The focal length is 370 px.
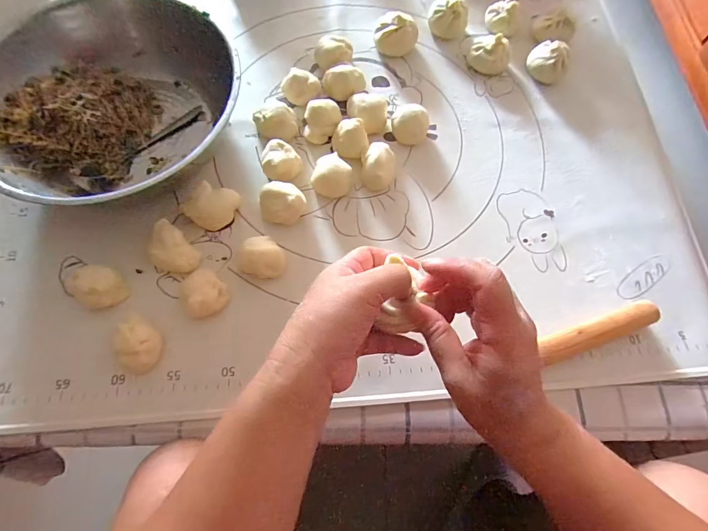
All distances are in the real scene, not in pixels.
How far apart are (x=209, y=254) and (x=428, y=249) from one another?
0.232m

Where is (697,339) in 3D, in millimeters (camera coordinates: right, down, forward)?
(347, 75, 375)

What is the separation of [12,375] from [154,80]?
355 mm

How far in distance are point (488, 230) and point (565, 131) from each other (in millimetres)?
178

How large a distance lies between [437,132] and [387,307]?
0.283 meters

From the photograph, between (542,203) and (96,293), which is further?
(542,203)

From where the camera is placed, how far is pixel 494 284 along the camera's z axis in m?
0.212

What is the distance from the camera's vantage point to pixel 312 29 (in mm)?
506

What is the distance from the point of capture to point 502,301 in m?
0.211

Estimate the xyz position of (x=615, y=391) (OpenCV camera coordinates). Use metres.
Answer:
(0.250, 0.121, 0.355)

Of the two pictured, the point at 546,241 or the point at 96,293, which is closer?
the point at 96,293

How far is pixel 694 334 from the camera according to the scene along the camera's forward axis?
37.7cm

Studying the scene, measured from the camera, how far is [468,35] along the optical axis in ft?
1.673

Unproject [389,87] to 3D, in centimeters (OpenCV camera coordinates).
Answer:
(4.6, -23.0, 47.2)

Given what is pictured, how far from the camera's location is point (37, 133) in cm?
38.0

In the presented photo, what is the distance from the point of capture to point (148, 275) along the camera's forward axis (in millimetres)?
366

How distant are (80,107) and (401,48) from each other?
0.383 m

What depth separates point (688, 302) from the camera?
1.277 feet

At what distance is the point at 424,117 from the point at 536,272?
0.704 ft

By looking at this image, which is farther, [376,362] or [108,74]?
[108,74]

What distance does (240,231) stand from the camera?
0.392 meters
